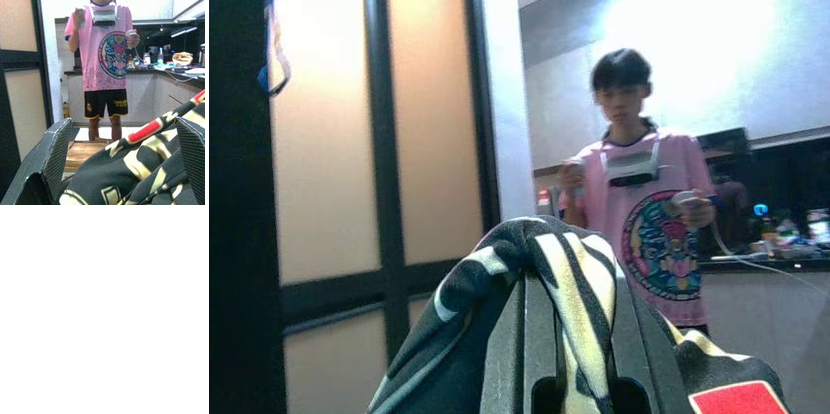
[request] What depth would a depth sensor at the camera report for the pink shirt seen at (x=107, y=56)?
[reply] Approximately 127.5 cm
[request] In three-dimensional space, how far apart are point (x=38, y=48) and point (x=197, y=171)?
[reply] Approximately 104.1 cm
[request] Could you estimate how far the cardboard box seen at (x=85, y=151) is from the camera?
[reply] Approximately 105.2 cm
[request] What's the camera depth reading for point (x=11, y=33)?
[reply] Approximately 79.8 cm
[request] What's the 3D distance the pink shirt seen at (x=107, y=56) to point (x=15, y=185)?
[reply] Approximately 126.8 cm
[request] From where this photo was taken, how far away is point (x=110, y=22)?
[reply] Approximately 121.8 cm
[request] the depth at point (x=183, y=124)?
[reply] Approximately 10.0 cm
